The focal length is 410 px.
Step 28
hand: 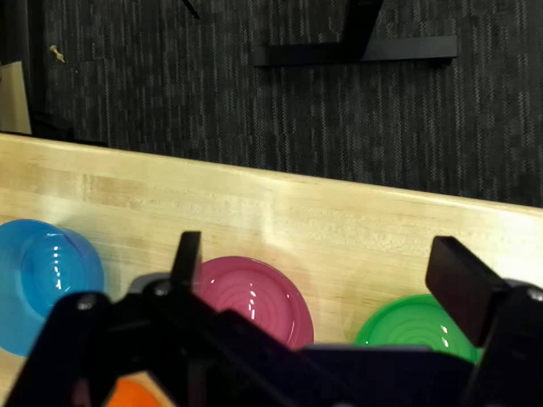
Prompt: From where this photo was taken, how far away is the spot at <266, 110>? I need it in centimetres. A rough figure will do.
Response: 133

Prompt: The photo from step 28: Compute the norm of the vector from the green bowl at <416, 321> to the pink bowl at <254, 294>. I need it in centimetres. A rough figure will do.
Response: 13

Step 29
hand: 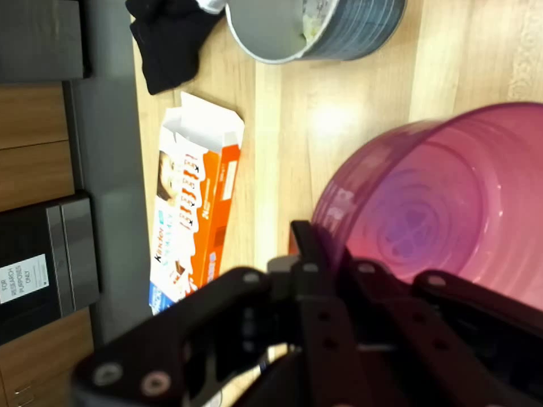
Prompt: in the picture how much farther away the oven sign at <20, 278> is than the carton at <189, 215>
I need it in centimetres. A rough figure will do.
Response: 217

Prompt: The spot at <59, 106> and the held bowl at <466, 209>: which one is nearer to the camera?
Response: held bowl at <466, 209>

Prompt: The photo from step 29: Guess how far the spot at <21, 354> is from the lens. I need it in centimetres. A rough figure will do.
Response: 284

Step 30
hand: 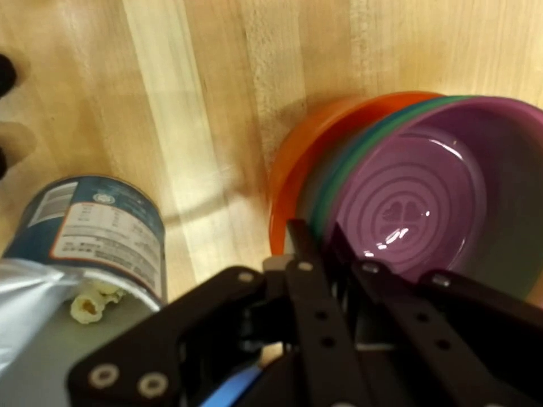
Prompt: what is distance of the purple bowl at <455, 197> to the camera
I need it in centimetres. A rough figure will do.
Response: 21

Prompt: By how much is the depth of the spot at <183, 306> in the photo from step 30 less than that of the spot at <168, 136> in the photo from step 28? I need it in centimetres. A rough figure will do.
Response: 128

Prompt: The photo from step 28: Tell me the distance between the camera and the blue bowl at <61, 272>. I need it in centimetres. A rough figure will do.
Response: 39

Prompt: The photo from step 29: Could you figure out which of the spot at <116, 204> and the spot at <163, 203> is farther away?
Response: spot at <116, 204>

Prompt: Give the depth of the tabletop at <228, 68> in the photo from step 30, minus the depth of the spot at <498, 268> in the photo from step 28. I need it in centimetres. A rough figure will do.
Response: -14

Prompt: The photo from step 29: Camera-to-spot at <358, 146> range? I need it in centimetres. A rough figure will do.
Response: 32

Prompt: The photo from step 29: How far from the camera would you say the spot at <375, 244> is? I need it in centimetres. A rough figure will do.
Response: 20

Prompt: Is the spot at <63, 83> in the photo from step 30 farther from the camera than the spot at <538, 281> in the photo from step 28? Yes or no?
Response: no

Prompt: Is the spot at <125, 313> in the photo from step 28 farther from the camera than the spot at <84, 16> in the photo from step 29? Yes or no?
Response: no

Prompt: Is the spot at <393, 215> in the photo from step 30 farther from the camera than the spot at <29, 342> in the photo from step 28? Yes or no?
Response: no

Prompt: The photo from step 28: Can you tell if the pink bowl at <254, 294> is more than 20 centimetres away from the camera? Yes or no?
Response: yes

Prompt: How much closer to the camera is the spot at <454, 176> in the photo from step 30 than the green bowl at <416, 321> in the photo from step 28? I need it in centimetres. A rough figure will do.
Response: 15

